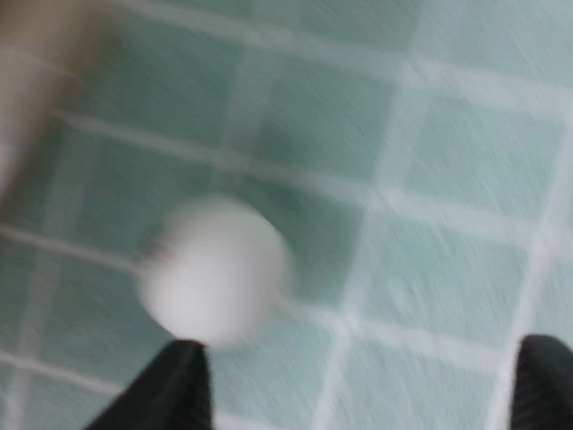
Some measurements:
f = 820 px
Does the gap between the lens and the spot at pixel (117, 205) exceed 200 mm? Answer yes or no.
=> yes
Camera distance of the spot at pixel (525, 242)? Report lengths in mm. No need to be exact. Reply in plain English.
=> Measured from the camera, the spot at pixel (525, 242) is 212 mm away.
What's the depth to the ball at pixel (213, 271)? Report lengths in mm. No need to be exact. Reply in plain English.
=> Along the camera's viewing axis, the ball at pixel (213, 271) is 194 mm out.
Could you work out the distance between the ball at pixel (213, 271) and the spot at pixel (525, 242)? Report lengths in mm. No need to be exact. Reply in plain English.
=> The ball at pixel (213, 271) and the spot at pixel (525, 242) sit about 82 mm from each other.
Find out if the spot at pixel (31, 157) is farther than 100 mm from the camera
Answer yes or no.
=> yes
